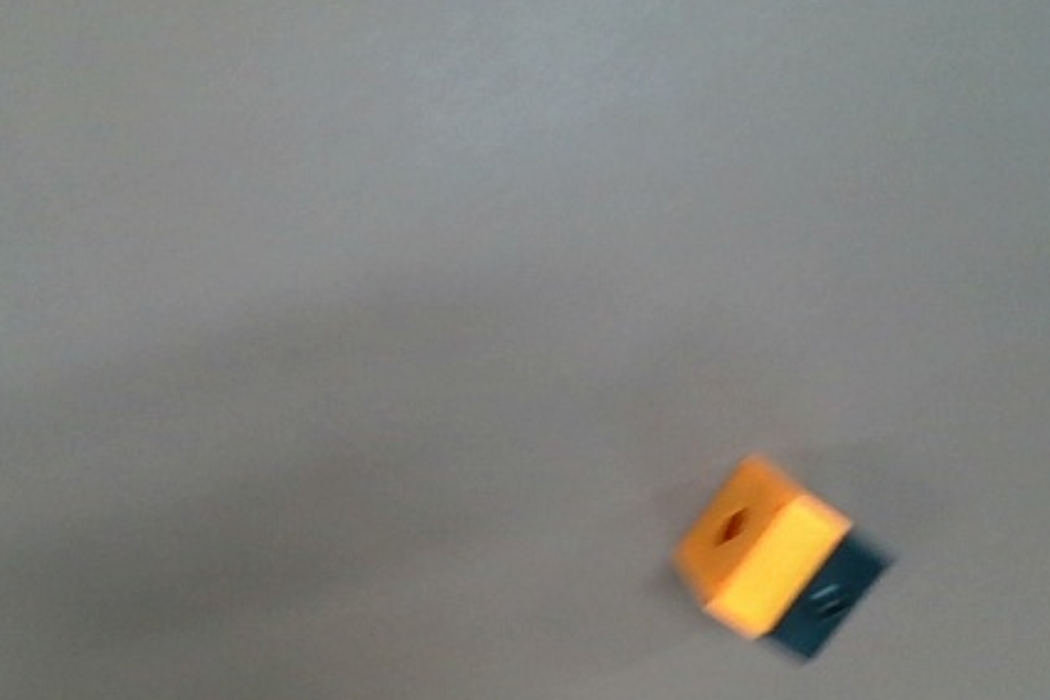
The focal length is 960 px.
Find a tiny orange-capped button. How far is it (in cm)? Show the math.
Position in the image: (765, 538)
Opposite edges: (707, 612), (801, 488)
Size in the image = √((801 − 707)² + (612 − 488)²) = 156 px
True size ≈ 7.8 cm
Distance from the camera = focal length × true size ÷ size in the image = 960 × 7.8 ÷ 156 = 48.0 cm
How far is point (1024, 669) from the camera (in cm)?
58.7
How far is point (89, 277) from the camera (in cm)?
50.0
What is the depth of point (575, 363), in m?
0.523
